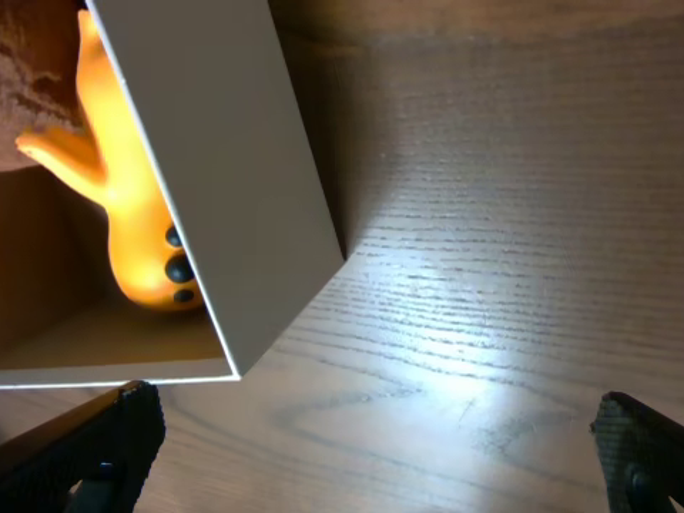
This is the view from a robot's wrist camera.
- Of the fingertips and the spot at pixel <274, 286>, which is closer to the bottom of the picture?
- The fingertips
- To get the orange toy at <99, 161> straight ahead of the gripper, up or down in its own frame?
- Up
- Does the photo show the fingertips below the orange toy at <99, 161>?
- Yes
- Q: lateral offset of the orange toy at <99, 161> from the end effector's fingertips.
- Left 117 mm
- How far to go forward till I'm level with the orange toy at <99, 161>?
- Around 120 mm
